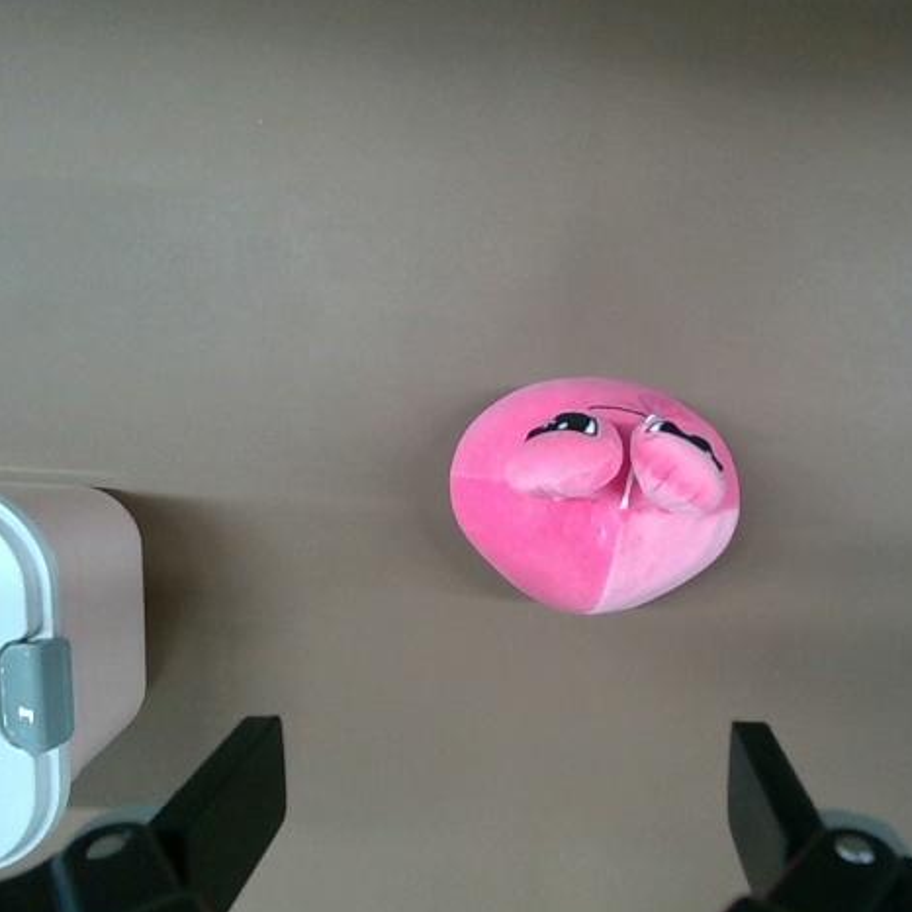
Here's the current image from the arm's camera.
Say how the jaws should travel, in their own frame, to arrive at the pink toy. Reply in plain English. For the jaws to reach the pink toy, they need to travel 2.6cm right, 2.5cm up and 21.3cm forward.
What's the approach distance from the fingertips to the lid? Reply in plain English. In the pointing direction, the distance still to close between the jaws and the lid is 25.4cm.
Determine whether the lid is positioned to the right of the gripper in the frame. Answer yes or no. no
